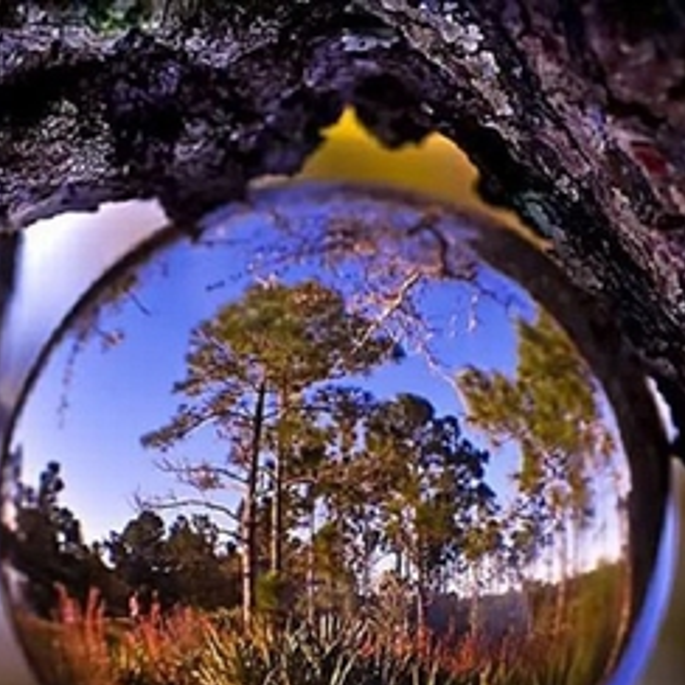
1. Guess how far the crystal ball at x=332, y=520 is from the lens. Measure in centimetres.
Relative to the camera, the crystal ball at x=332, y=520 sits at a depth of 30.5 centimetres.
